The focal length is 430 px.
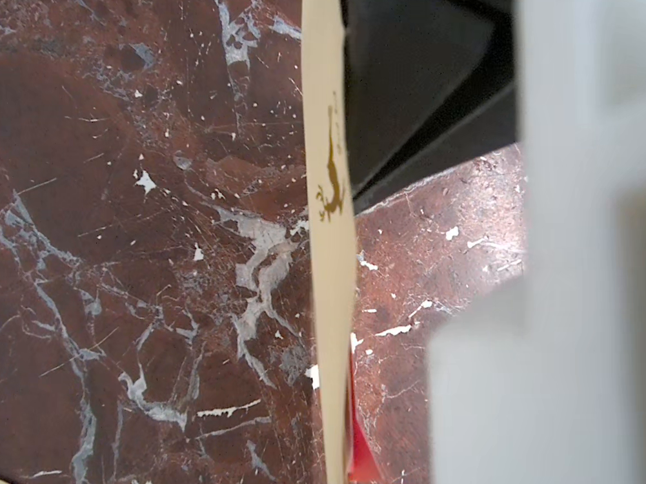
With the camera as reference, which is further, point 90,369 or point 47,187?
point 47,187

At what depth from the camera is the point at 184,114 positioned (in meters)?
0.263

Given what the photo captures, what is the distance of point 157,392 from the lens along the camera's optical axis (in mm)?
228

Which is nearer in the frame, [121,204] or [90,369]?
[90,369]

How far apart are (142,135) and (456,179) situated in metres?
0.183

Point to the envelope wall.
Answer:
(329, 78)

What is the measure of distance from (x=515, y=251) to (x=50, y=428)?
0.857 feet

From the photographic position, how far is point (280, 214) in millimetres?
248

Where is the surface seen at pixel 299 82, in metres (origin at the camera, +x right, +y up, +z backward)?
(-0.014, 0.089, -0.266)

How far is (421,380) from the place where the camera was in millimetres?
226

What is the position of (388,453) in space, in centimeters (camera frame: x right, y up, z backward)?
(3.4, -10.2, -21.8)

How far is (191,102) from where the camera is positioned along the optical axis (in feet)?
0.868

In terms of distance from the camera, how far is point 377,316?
0.768 ft

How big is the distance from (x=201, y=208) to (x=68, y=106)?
0.326 feet

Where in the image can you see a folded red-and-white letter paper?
[361,454]

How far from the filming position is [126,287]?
0.789 ft

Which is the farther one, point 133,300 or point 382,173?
point 133,300

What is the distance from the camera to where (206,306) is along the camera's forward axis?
237 millimetres

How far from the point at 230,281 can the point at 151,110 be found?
107 mm
